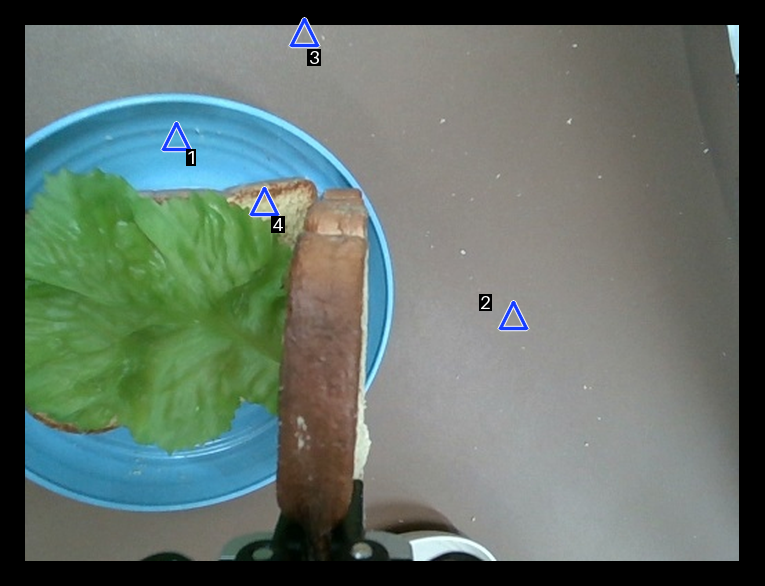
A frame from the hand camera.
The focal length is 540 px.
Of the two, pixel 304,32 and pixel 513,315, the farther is pixel 513,315.
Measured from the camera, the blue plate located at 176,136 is 23 centimeters away.
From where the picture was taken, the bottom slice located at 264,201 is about 24 centimeters away.
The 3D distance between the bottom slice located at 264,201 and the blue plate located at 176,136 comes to 5 centimeters.
